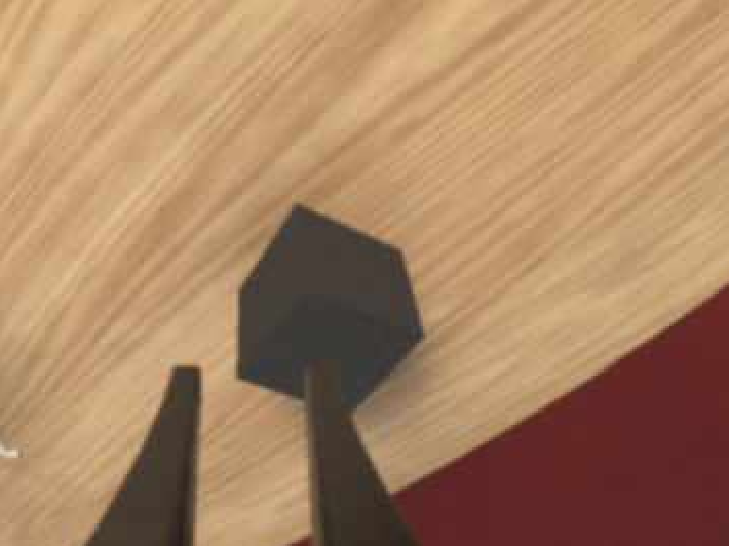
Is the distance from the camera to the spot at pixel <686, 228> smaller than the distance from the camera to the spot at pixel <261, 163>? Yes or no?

no

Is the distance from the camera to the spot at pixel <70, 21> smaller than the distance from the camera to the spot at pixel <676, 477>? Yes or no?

yes

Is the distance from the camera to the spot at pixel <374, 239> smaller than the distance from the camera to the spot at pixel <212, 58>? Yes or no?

no

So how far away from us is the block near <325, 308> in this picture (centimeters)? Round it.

20 cm

